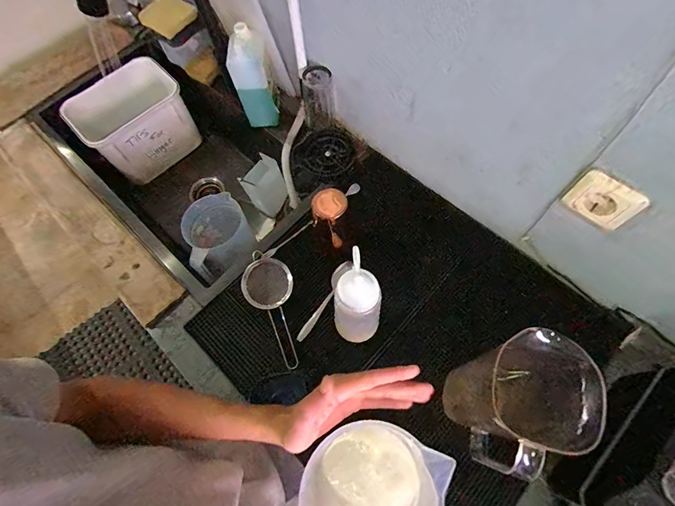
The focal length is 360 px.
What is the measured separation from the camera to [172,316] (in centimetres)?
69.5

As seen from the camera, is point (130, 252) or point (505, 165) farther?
point (130, 252)

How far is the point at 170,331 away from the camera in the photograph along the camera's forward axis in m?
0.689

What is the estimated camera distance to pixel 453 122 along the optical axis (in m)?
0.639

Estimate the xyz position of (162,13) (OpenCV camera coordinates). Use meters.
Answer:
(-0.446, -0.609, 0.906)

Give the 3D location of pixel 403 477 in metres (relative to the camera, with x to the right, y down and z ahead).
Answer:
(0.087, 0.295, 0.468)

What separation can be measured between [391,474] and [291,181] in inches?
23.98

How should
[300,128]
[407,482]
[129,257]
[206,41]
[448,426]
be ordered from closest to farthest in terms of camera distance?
[407,482]
[448,426]
[129,257]
[300,128]
[206,41]

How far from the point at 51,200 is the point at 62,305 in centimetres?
135.5

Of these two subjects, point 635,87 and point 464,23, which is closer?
point 635,87

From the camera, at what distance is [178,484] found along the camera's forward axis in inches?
15.09

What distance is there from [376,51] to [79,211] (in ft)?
2.324

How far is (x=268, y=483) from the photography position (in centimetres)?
50.6

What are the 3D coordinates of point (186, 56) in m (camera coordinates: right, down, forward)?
(-0.403, -0.523, 0.953)

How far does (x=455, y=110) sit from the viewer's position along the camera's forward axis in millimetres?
621

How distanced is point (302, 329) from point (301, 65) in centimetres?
53.4

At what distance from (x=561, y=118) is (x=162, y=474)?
65.9 centimetres

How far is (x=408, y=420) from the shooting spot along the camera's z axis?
561 millimetres

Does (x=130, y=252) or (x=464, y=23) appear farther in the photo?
(x=130, y=252)

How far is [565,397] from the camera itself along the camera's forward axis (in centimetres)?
47.1

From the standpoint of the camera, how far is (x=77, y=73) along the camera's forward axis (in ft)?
3.214

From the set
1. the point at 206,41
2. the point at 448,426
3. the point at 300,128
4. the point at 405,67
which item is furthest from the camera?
the point at 206,41

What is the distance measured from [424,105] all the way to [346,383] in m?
0.509
